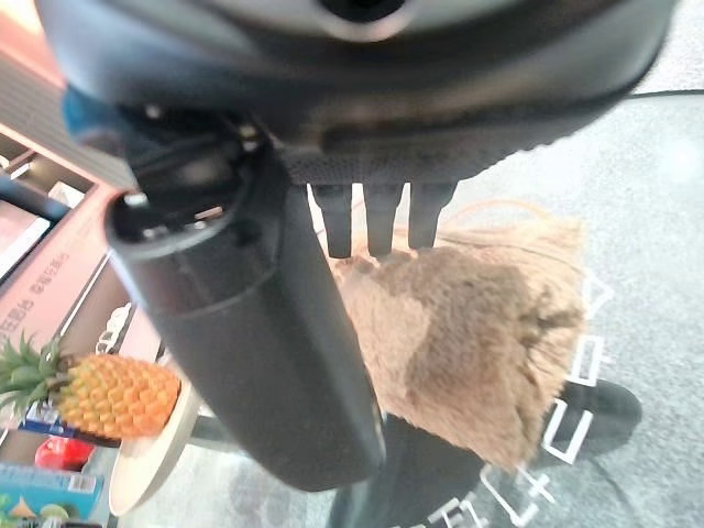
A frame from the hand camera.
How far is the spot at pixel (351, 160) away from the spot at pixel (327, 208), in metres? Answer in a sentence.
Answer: From the spot at pixel (351, 160) to the spot at pixel (327, 208) it is 0.042 m.
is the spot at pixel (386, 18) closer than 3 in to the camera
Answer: Yes.
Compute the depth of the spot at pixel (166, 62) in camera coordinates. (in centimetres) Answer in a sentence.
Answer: Seen from the camera, the spot at pixel (166, 62) lies at a depth of 4.2 cm.
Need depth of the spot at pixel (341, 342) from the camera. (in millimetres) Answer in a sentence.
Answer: The spot at pixel (341, 342) lies at roughly 73 mm from the camera.
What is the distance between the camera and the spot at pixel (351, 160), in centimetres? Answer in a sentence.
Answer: The distance from the camera to the spot at pixel (351, 160) is 6.3 cm.
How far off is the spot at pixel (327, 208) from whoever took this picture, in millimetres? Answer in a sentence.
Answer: Looking through the camera, the spot at pixel (327, 208) is about 104 mm away.
